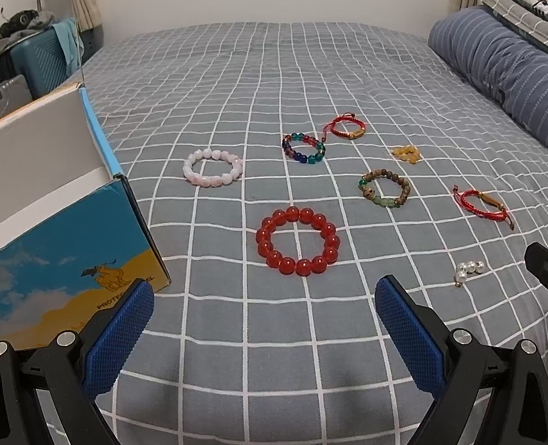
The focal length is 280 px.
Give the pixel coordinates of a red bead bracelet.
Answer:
[298,241]

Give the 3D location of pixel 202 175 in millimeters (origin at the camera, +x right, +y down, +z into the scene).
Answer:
(-82, -53, 304)

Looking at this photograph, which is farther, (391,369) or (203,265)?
(203,265)

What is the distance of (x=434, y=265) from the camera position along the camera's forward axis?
0.22 metres

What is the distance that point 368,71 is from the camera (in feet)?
2.14

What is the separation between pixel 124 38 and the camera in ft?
2.94

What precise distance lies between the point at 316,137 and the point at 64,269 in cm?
33.7

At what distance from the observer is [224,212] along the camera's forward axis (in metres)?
0.27

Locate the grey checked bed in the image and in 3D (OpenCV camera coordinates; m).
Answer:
(266, 82), at (-0.015, -0.309, 0.555)

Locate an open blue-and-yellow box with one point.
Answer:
[23, 235]

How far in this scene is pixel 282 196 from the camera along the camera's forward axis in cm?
28.2

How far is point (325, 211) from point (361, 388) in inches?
6.58

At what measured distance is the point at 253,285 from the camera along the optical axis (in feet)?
0.71

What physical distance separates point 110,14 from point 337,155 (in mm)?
1297

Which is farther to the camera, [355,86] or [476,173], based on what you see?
[355,86]

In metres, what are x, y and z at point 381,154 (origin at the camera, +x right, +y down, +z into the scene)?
(0.144, -0.089, 0.341)

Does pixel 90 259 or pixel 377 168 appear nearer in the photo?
pixel 90 259

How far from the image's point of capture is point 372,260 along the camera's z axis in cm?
22.9

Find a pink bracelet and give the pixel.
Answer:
(213, 166)

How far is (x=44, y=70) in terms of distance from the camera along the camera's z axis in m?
0.62

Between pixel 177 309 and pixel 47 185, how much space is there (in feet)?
0.87
